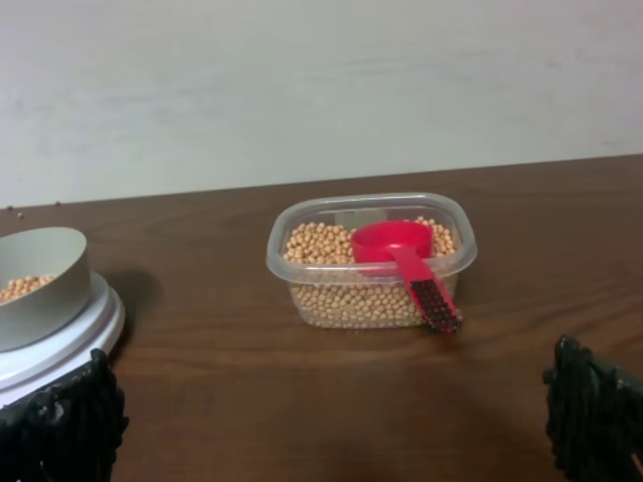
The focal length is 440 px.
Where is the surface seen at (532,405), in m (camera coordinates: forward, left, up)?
(0.275, -0.135, -0.105)

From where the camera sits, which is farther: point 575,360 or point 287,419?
point 287,419

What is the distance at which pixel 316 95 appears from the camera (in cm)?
57.0

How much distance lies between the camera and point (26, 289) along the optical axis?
0.36 m

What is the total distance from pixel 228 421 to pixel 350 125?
1.380ft

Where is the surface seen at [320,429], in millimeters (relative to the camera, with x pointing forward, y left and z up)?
(279, 0, -121)

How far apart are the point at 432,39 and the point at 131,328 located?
473 mm

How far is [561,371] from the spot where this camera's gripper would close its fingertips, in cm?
5.1

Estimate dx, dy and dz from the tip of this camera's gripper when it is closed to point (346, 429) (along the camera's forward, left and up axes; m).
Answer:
(0.182, -0.015, -0.086)

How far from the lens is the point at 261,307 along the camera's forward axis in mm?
391

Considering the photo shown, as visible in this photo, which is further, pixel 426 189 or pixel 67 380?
pixel 426 189

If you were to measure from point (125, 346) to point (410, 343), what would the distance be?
0.24 meters

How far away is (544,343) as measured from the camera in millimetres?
317

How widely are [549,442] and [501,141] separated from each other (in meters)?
0.45

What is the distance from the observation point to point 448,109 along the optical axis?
0.58m

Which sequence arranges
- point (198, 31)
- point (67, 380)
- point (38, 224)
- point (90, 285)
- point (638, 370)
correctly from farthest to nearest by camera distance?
1. point (38, 224)
2. point (198, 31)
3. point (90, 285)
4. point (638, 370)
5. point (67, 380)

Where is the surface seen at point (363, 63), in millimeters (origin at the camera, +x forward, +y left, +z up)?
(550, -54, 226)

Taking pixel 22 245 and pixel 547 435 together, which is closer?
pixel 547 435

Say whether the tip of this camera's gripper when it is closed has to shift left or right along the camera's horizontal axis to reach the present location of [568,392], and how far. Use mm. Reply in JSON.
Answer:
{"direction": "right", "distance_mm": 51}

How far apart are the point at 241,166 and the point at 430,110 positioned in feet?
0.89

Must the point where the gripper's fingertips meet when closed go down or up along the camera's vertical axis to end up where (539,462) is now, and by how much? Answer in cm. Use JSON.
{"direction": "down", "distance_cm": 9.1}

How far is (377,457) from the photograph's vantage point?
0.26m

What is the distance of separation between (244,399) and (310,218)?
16.5cm

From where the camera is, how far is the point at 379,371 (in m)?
0.31

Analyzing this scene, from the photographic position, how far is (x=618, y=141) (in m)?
0.60

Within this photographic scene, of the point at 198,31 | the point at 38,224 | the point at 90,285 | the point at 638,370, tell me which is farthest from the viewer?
the point at 38,224

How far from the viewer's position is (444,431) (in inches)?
10.51
